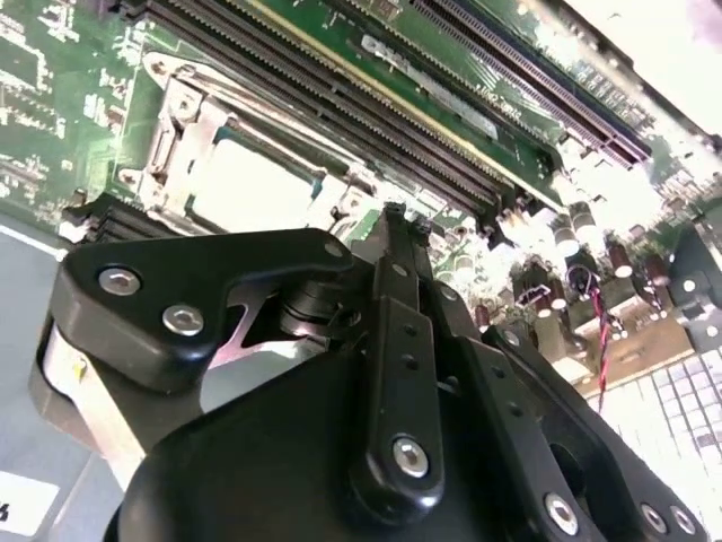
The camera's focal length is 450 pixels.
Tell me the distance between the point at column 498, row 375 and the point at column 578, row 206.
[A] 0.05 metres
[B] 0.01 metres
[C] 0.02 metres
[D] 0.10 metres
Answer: [D]
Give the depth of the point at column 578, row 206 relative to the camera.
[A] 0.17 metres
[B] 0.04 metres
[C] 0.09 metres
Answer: [A]
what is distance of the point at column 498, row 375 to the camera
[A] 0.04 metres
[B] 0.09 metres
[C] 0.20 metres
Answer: [B]
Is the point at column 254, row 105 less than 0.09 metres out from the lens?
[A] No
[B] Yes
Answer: [A]
